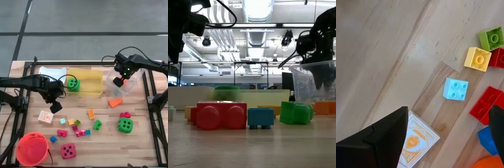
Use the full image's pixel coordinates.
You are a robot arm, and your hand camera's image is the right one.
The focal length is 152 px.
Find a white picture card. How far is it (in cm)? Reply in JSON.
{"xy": [416, 142], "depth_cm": 23.5}
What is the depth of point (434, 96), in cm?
24.9
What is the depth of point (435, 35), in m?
0.23
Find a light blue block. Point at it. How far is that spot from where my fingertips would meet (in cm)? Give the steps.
Where the fingertips would meet: at (448, 112), depth ≈ 11.0 cm
Light blue block: at (456, 88), depth ≈ 23.8 cm
Ahead = object depth − fingertip depth = 23.8 − 11.0 = 12.8 cm
Right of the fingertips ≈ 2.4 cm
Down from the fingertips ≈ -1.4 cm
Distance = √(ahead² + right² + down²) = √(12.8² + 2.4² + (-1.4)²) = 13.1 cm
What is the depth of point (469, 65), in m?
0.23
